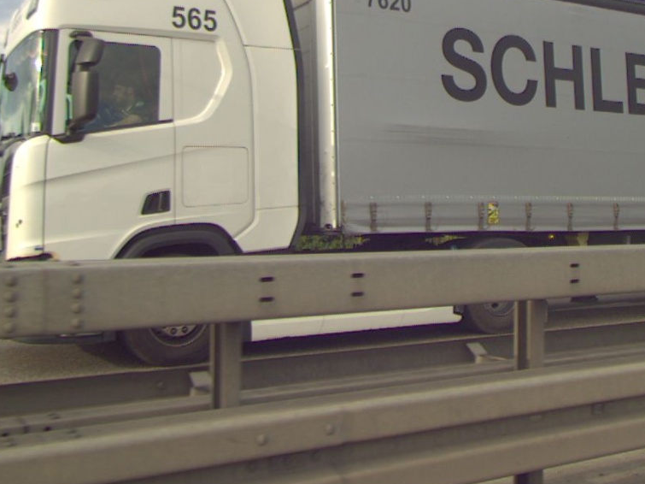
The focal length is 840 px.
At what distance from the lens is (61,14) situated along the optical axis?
23.7ft

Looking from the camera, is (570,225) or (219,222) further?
(570,225)

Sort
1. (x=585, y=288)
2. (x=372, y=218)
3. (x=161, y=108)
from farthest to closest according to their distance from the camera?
(x=372, y=218)
(x=161, y=108)
(x=585, y=288)

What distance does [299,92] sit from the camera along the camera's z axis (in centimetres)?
824

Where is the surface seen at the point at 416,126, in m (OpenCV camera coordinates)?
(1.00, -1.17, 8.83)

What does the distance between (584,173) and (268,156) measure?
4.22 m

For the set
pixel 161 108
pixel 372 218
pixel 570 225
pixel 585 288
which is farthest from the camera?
pixel 570 225

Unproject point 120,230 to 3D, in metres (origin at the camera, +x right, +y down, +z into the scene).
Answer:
(-1.76, -0.10, 7.43)

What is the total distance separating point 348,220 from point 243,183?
1179 millimetres

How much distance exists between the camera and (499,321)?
11.6 feet

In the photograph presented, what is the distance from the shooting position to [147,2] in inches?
298

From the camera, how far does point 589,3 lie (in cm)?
1020

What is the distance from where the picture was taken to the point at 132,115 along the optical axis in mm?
7538

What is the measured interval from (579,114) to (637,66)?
125 cm

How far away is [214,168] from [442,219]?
2.64 meters

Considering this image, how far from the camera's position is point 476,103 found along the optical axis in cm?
923

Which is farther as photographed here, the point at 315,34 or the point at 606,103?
the point at 606,103

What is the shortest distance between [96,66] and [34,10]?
0.90m

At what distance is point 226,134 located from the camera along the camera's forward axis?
7858 millimetres

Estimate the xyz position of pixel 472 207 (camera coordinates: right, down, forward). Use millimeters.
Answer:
(1672, -374, 9279)

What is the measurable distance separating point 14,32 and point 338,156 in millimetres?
3370

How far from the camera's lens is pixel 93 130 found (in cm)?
733

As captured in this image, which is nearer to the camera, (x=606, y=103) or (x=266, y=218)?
(x=266, y=218)
